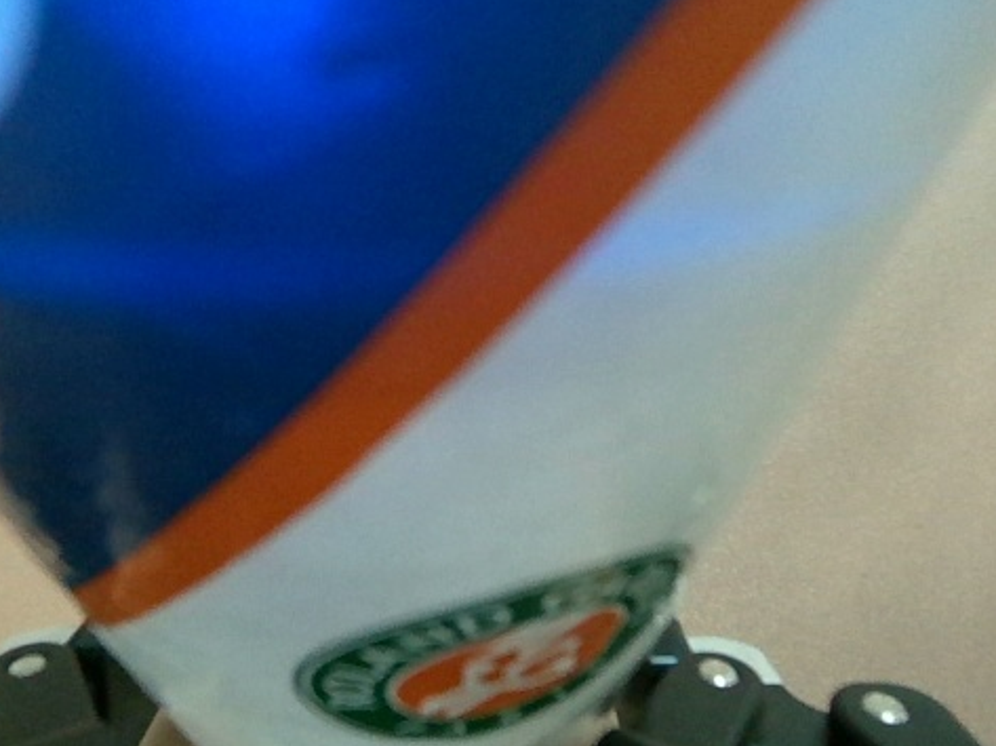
Please estimate the fingertips' distance from the green-and-orange round emblem at (x=495, y=662). [inches] Return JSON. -> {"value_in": 2.1}
What lateral correction lines the TCP up with the can at (x=466, y=270) (inches)? Return JSON. Positive means right. -> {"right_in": 0.5}
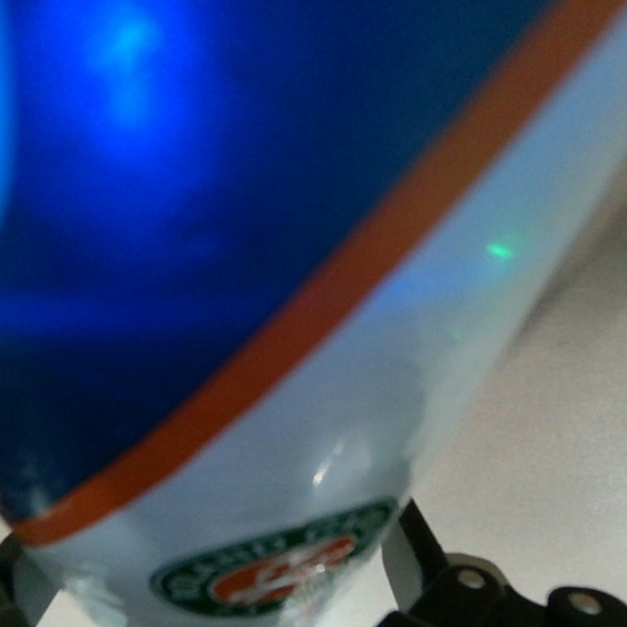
Please estimate the fingertips' distance from the blue ball can at (x=234, y=267). [inches] Return JSON. -> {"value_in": 3.4}
